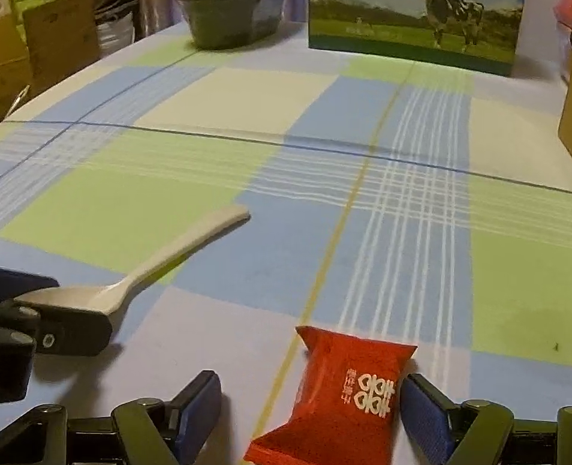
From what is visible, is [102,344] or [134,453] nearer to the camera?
[134,453]

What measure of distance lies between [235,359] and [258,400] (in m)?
0.023

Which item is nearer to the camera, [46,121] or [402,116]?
[402,116]

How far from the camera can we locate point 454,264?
0.225 metres

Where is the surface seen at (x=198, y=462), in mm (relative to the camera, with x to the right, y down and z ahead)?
(-32, 80, 140)

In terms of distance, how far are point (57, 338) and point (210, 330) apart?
0.069m

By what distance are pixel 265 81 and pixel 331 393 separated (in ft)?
1.279

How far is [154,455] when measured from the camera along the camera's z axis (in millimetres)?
72

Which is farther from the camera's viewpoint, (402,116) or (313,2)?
(313,2)

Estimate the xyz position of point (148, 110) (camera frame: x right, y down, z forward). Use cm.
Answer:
(-13.4, -12.1, 41.5)

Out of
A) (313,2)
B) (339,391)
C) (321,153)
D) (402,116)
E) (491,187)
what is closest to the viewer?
(339,391)

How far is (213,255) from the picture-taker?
23.5 cm

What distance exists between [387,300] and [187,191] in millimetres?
152

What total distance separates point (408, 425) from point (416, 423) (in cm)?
1.6

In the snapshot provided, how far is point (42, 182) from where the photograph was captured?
312mm

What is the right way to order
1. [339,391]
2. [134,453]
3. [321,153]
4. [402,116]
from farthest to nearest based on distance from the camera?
[402,116] → [321,153] → [339,391] → [134,453]

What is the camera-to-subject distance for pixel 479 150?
33.5 centimetres

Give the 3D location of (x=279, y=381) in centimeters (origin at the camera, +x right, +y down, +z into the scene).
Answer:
(-0.3, 5.8, 16.9)

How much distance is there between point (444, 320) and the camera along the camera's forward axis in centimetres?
19.3

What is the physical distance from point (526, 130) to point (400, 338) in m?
0.293

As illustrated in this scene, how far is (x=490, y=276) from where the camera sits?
21.7cm

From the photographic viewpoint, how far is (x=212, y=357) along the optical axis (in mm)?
179

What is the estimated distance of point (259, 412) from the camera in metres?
0.157
